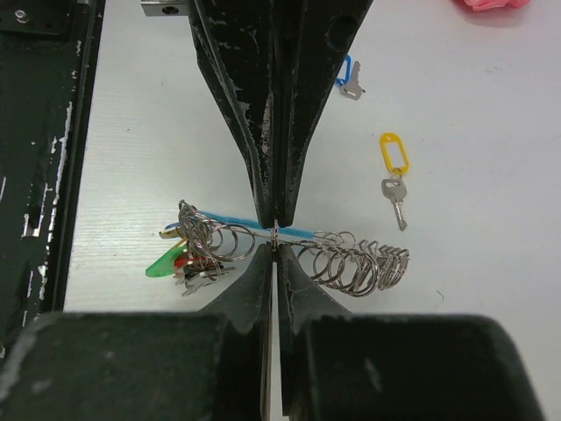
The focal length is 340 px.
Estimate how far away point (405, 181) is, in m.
0.337
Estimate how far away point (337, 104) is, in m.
0.353
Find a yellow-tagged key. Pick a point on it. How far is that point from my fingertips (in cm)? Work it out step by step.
Where the fingertips would meet: at (276, 250), depth ≈ 14.9 cm
Yellow-tagged key: at (392, 148), depth ≈ 34.6 cm
Forward = object depth - fingertip depth = 34.6 - 14.9 = 19.7 cm
Right of the fingertips ≈ 11.5 cm
Down from the fingertips ≈ -8.1 cm
Distance = √(forward² + right² + down²) = √(19.7² + 11.5² + (-8.1)²) = 24.2 cm
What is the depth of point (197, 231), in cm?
14.2
